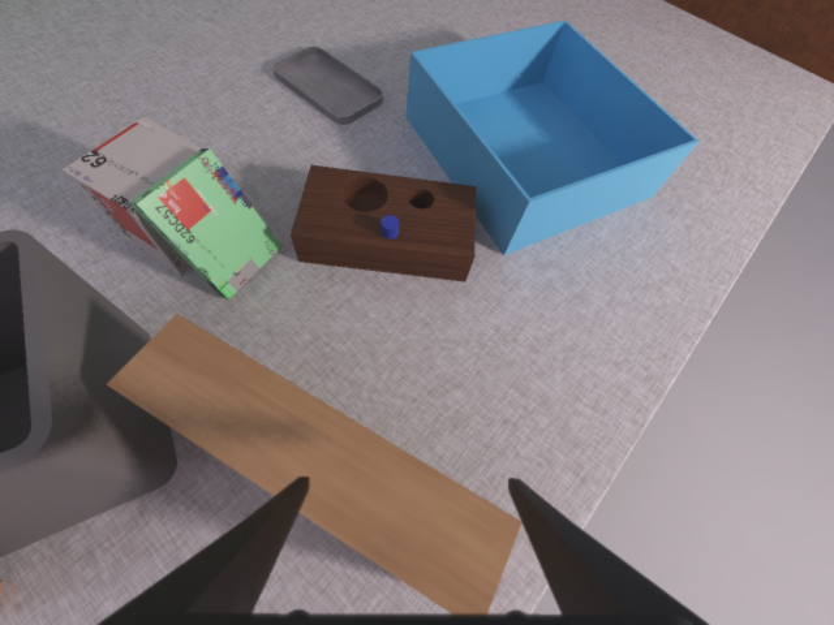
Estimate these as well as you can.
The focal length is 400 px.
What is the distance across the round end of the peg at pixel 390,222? Approximately 1.5 cm
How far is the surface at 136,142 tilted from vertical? Approximately 90 degrees
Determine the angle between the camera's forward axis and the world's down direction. Approximately 28 degrees
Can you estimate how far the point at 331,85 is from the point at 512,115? Approximately 22.5 cm
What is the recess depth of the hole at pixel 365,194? Approximately 1.7 cm
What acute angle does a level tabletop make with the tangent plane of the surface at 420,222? Approximately 0 degrees
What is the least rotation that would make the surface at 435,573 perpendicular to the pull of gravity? Approximately 0 degrees
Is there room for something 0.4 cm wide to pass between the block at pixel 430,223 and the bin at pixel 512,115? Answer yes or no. Yes
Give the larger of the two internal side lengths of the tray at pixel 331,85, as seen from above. Approximately 12.7 cm
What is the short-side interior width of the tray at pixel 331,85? Approximately 7.1 cm
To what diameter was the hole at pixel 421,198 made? Approximately 2.4 cm
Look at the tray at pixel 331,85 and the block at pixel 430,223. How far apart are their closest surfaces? Approximately 11.1 cm
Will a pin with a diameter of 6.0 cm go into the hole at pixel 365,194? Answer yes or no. No
